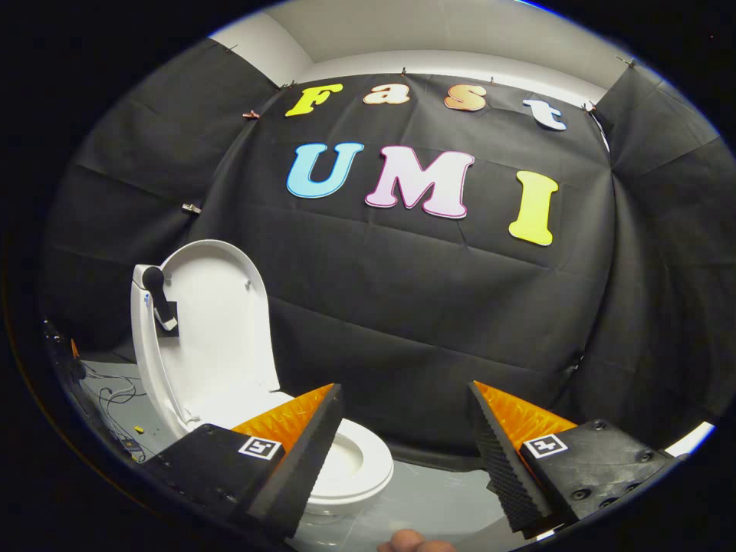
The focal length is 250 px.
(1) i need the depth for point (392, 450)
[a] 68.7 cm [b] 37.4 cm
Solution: a
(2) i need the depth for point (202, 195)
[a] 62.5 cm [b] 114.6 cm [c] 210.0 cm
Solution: b
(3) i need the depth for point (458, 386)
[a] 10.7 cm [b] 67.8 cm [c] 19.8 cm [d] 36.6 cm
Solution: b
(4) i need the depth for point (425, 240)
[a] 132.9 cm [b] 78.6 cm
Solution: b
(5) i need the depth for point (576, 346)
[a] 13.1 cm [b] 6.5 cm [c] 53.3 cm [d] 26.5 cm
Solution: c
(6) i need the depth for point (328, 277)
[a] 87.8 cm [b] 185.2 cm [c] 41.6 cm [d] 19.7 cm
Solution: a
